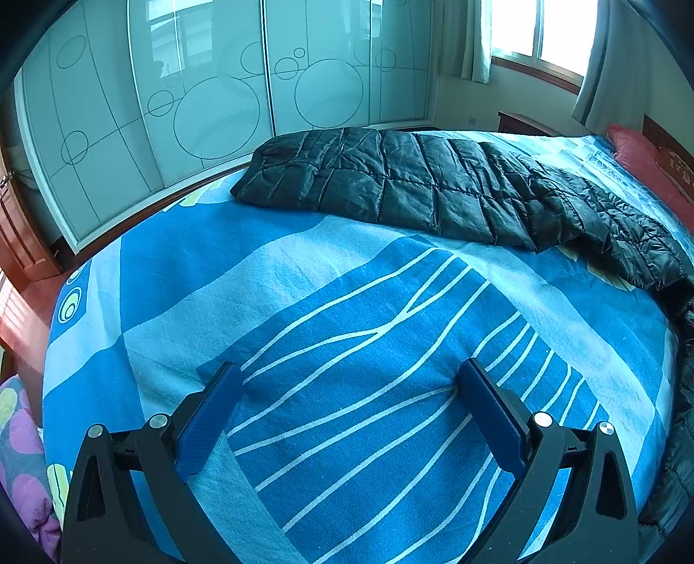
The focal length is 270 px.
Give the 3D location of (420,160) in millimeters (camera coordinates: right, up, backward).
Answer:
(60, 106, -196)

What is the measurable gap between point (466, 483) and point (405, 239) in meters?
0.12

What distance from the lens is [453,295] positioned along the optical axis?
0.12 meters

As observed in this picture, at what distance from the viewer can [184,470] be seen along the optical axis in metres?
0.05

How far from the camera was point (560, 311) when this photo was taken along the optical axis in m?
0.11

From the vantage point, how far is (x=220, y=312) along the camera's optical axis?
0.369 feet

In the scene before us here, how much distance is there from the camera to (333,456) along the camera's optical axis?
7.9 cm

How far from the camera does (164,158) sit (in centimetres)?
101.8

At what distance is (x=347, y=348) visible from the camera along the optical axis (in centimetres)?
10.4

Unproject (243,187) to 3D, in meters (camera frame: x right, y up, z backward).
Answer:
(-0.074, 0.071, -0.167)

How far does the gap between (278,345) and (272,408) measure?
26 mm

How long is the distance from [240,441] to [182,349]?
0.05 m

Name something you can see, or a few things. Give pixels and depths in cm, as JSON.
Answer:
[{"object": "black puffer jacket", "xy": [433, 191], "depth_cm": 17.1}, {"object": "bed", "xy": [303, 303], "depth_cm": 11.7}]

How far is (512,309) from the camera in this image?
0.378ft

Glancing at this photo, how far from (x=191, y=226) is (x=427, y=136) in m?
0.23

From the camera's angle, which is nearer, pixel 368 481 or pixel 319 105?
pixel 368 481

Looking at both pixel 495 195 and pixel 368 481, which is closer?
pixel 368 481

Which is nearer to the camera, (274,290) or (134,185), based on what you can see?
(274,290)
